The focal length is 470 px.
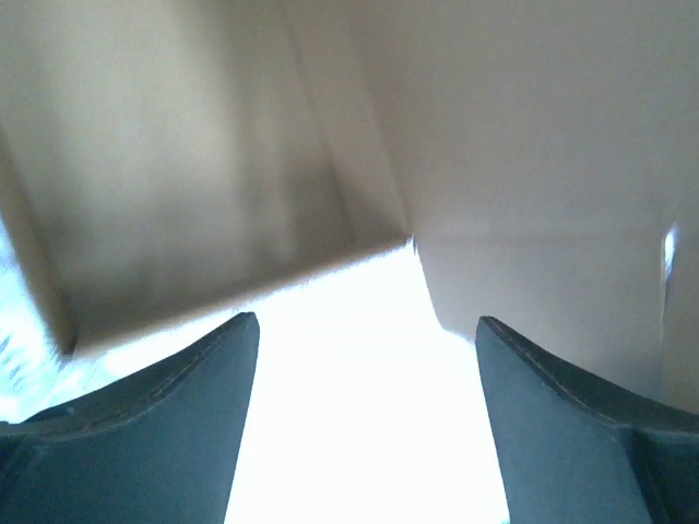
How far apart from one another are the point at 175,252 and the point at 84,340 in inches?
2.65

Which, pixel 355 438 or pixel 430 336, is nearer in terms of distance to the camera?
pixel 355 438

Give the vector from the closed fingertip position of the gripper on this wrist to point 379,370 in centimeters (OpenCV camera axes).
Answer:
(1.6, 5.9, 19.3)

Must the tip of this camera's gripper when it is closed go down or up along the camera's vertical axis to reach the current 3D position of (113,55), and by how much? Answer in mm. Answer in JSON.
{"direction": "up", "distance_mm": 139}

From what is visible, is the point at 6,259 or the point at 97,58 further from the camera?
the point at 97,58

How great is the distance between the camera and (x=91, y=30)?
0.272 m

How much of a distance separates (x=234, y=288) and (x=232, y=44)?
0.156 meters

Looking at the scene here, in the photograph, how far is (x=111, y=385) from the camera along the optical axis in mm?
94

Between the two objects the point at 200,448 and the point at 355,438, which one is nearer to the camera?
the point at 200,448

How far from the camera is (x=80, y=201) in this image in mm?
266

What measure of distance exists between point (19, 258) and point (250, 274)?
121mm

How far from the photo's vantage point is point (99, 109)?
272 mm

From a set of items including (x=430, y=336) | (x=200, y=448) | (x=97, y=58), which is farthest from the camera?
(x=430, y=336)

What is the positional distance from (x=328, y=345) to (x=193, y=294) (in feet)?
0.312

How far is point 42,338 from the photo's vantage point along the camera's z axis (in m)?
0.257

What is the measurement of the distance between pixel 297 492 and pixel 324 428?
45mm

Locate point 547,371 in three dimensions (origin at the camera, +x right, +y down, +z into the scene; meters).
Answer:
(0.042, 0.023, 0.097)

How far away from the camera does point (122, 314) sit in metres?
0.273

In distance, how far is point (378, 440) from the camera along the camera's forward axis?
0.339 m

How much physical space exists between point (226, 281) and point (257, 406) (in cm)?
8.3

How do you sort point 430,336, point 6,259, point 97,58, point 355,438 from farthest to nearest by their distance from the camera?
point 430,336
point 355,438
point 97,58
point 6,259

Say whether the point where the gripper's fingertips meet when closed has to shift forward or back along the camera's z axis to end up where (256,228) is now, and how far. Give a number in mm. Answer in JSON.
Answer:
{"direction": "forward", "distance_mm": 156}

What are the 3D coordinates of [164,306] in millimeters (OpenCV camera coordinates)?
(-108, 26, 282)

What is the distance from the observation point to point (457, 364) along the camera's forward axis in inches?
14.60

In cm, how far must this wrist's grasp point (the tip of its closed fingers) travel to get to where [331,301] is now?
17.9

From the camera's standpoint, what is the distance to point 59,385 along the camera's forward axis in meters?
0.259

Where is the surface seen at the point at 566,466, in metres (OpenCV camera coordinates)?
(0.039, 0.037, 0.081)
